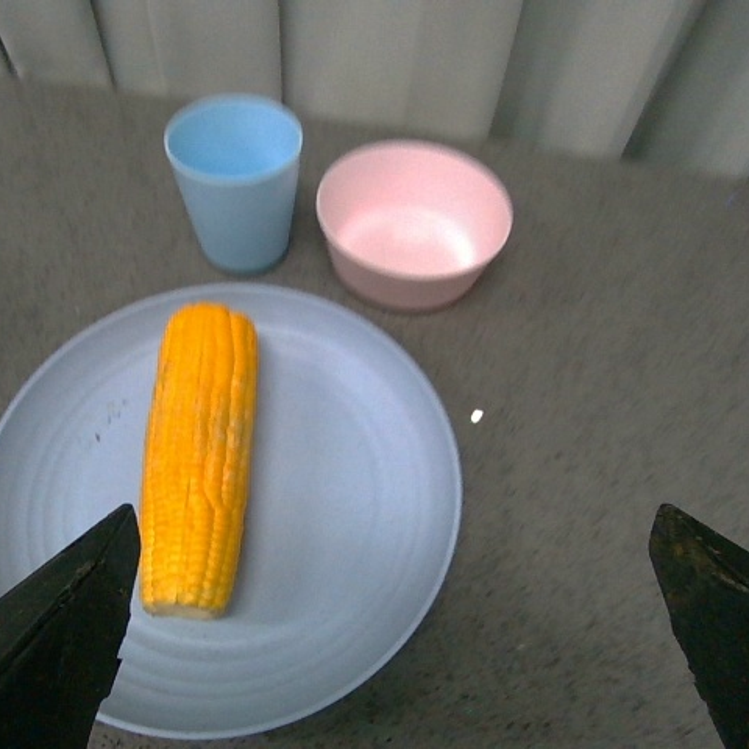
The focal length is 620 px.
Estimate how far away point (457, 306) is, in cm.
39.3
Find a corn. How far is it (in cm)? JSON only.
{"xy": [198, 437], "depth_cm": 27.7}
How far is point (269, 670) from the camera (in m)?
0.27
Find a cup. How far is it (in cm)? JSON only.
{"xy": [233, 144], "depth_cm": 38.5}
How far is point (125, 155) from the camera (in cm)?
46.3
